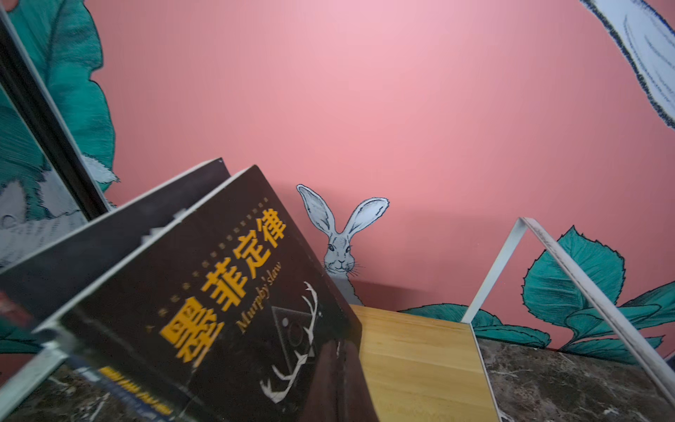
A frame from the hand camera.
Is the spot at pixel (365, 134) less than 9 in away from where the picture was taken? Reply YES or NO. NO.
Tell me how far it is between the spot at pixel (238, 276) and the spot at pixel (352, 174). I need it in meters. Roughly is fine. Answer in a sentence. In the real scene, the spot at pixel (238, 276) and the spot at pixel (352, 174) are separated by 0.28 m, point to point.
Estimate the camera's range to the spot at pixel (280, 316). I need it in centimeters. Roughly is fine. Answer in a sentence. The spot at pixel (280, 316) is at a depth of 19 cm.
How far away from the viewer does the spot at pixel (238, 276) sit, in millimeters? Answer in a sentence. The spot at pixel (238, 276) is at a depth of 161 mm.
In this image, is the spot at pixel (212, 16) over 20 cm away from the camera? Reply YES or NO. YES.
